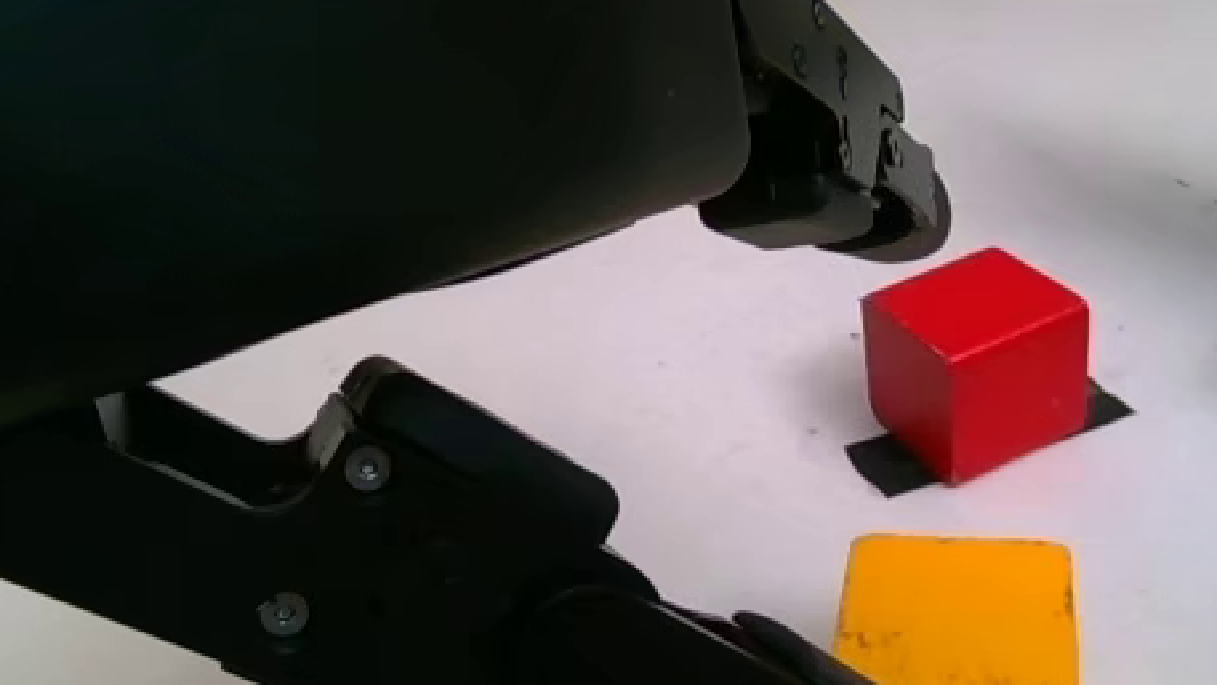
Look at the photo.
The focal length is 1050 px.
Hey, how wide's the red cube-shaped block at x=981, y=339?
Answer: about 0.067 m
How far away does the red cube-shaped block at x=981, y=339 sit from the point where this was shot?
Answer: about 0.281 m
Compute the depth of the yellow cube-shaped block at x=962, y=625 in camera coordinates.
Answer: about 0.205 m
